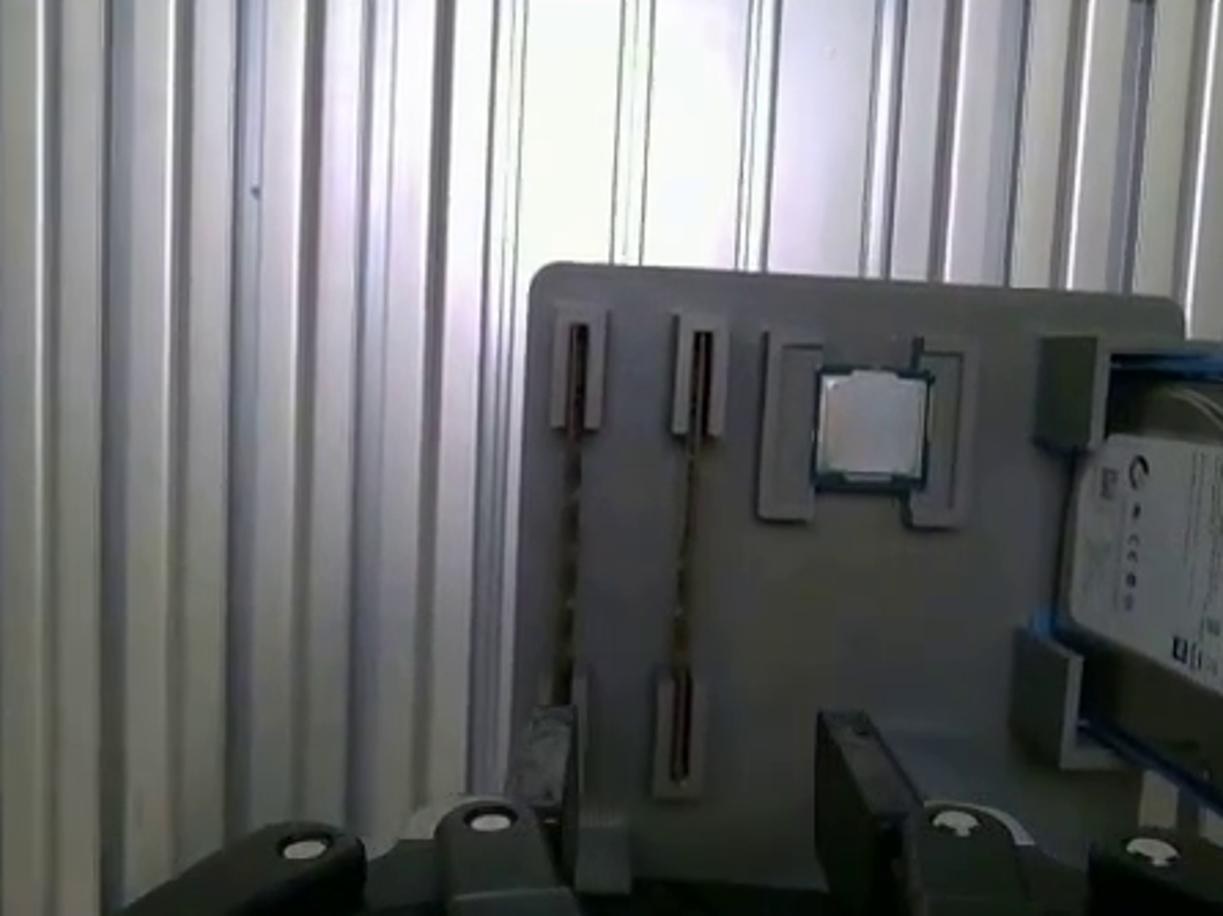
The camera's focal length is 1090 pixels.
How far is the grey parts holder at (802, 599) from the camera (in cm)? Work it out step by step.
Physical span ≈ 16.6 cm
Opposite edges: (519, 572), (1048, 596)
Span in pixels = √((1048 - 519)² + (596 - 572)²) = 530 px
Distance from the camera = focal length × physical span / span in pixels = 1090 × 16.6 / 530 = 34.1 cm
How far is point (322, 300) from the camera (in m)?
0.335
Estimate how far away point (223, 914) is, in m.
0.092
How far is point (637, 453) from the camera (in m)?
0.332
